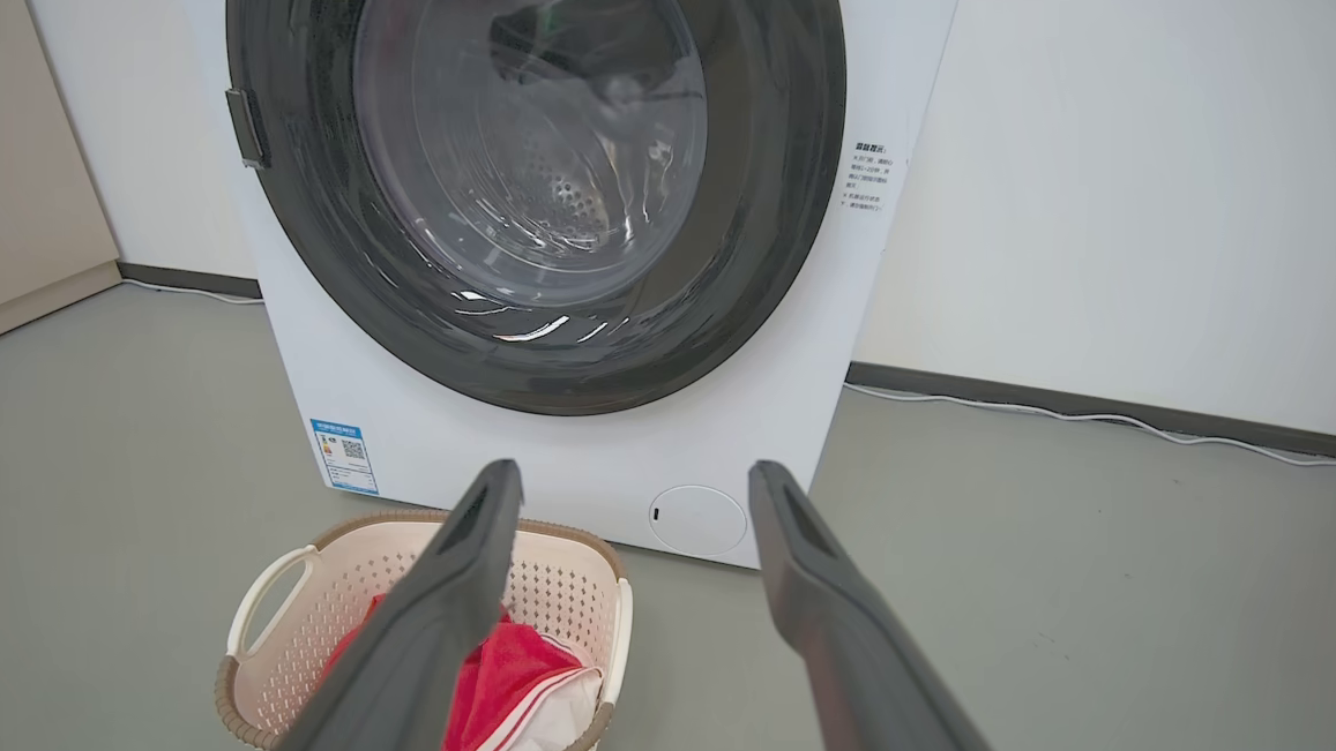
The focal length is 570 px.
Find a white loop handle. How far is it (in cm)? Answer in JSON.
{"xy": [305, 555], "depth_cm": 50.1}
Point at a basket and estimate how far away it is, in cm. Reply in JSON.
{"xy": [566, 595], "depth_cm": 55.3}
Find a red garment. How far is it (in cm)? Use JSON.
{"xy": [515, 661], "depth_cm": 49.5}
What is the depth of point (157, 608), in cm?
60.2
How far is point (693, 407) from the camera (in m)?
0.556
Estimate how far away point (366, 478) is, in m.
0.719
